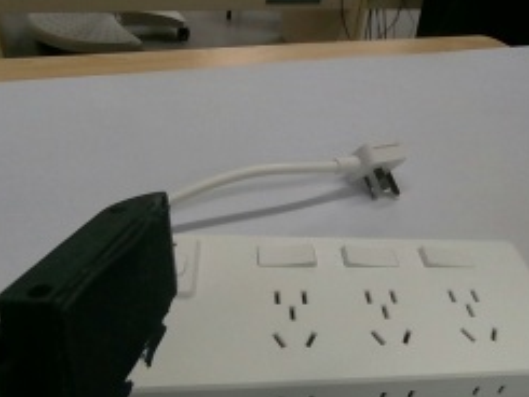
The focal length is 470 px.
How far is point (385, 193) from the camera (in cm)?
33.1
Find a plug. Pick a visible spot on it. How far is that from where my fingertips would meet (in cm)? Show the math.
Where the fingertips would meet: pixel (366, 214), depth ≈ 11.4 cm
Plug: pixel (381, 156), depth ≈ 31.9 cm
Ahead = object depth − fingertip depth = 31.9 − 11.4 = 20.5 cm
Right of the fingertips ≈ 2.7 cm
Down from the fingertips ≈ -2.6 cm
Total distance = √(ahead² + right² + down²) = √(20.5² + 2.7² + (-2.6)²) = 20.8 cm
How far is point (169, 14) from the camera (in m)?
2.011
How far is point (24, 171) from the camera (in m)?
0.298
